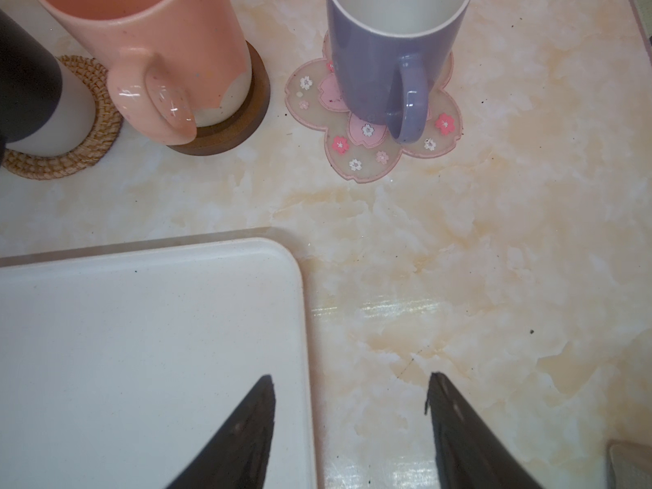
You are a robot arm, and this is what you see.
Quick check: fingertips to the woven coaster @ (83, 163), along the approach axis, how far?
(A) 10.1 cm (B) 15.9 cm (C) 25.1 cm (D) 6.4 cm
B
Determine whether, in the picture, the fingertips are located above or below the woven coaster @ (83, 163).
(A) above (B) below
B
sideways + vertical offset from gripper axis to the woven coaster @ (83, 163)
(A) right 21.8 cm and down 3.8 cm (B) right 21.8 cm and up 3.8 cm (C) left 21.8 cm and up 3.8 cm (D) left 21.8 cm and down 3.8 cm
C
